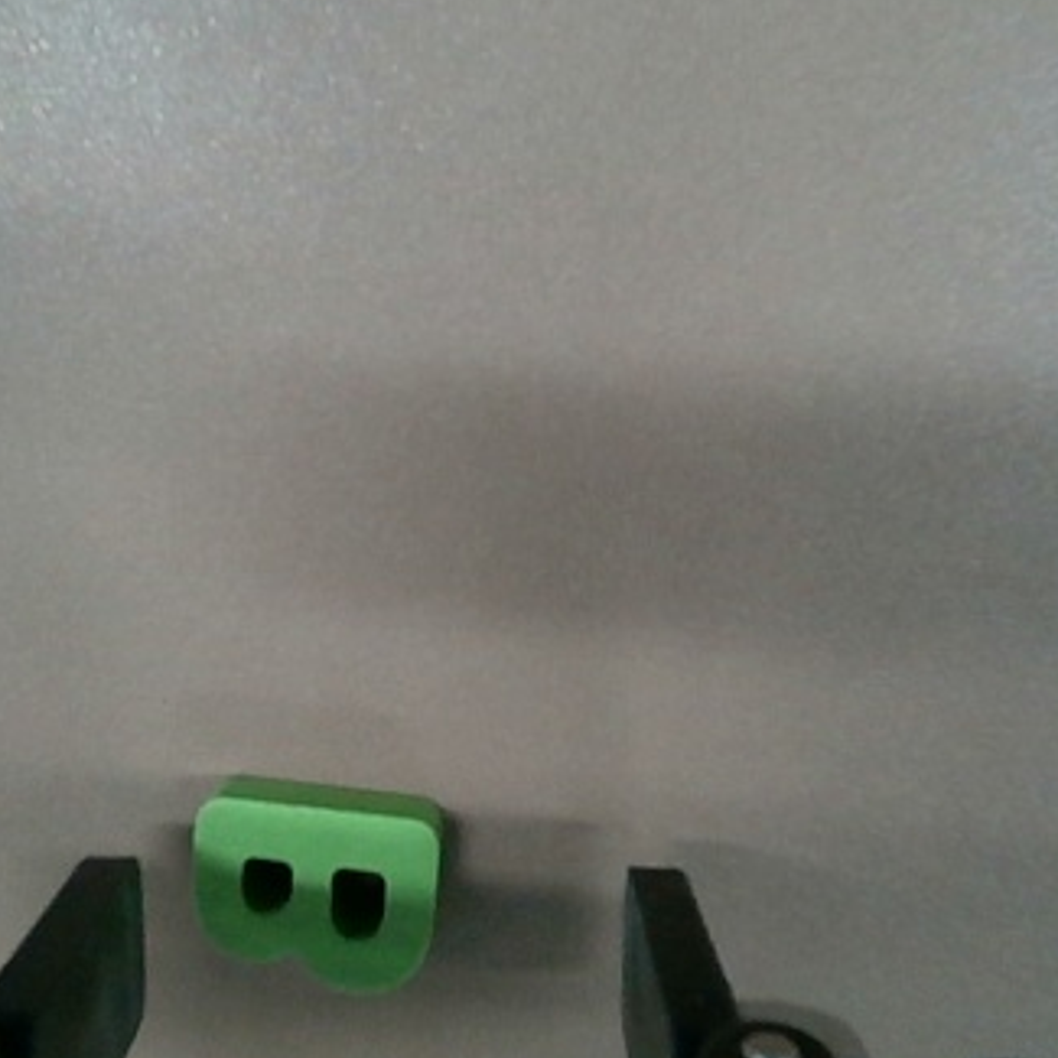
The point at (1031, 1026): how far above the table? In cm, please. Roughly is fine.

0

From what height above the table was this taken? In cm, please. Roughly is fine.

16

